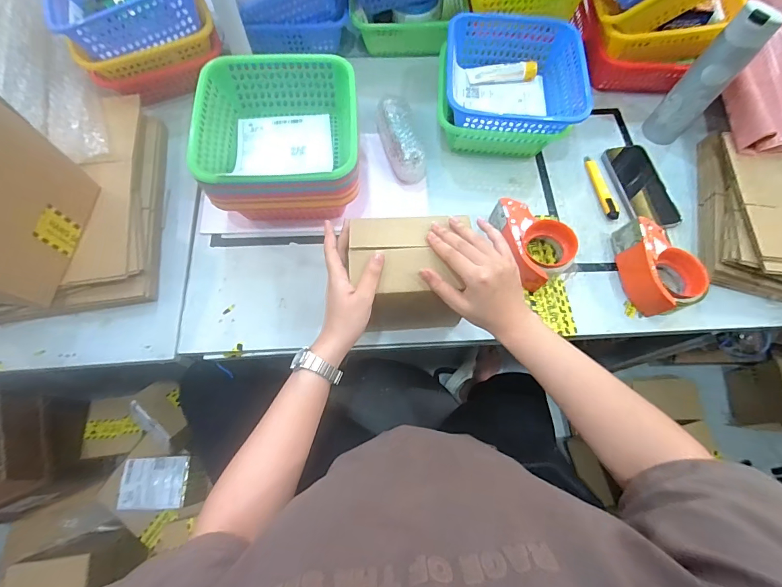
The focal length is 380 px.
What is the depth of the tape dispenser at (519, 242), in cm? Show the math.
Endpoints: (500, 198), (545, 283)
True span ~ 15.1 cm
Span in the image = sqrt((545 - 500)**2 + (283 - 198)**2) = 96 px
Distance from the camera = focal length * true span / span in the image = 380 * 15.1 / 96 = 59.8 cm
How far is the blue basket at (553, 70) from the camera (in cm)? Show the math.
Endpoints: (446, 75), (589, 75)
True span ~ 24.6 cm
Span in the image = 589 - 446 = 143 px
Distance from the camera = focal length * true span / span in the image = 380 * 24.6 / 143 = 65.4 cm
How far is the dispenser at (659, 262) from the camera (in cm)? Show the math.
Endpoints: (631, 219), (676, 309)
True span ~ 15.4 cm
Span in the image = sqrt((676 - 631)**2 + (309 - 219)**2) = 101 px
Distance from the camera = focal length * true span / span in the image = 380 * 15.4 / 101 = 57.9 cm
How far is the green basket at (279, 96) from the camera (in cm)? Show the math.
Endpoints: (190, 121), (357, 122)
True span ~ 25.0 cm
Span in the image = sqrt((357 - 190)**2 + (122 - 121)**2) = 167 px
Distance from the camera = focal length * true span / span in the image = 380 * 25.0 / 167 = 56.9 cm
